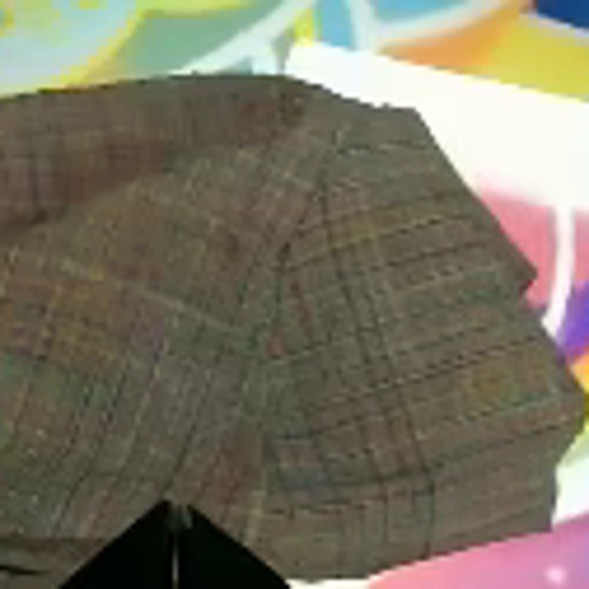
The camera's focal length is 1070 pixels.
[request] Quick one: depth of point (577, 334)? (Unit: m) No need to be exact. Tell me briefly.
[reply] The depth is 0.51 meters.
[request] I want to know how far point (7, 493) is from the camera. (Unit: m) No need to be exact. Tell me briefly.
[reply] Approximately 0.46 meters.
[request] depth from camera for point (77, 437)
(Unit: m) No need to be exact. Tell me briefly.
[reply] Estimated at 0.46 meters.
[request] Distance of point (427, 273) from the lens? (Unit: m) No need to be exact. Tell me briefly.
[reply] Maybe 0.49 meters.
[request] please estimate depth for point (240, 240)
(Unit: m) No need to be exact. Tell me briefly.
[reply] That's 0.50 meters.
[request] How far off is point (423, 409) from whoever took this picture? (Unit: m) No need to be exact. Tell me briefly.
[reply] Roughly 0.48 meters.
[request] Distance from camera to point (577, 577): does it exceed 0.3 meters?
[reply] yep
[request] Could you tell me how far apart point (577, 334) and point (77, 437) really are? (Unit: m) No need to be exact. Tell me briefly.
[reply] Close to 0.23 meters.
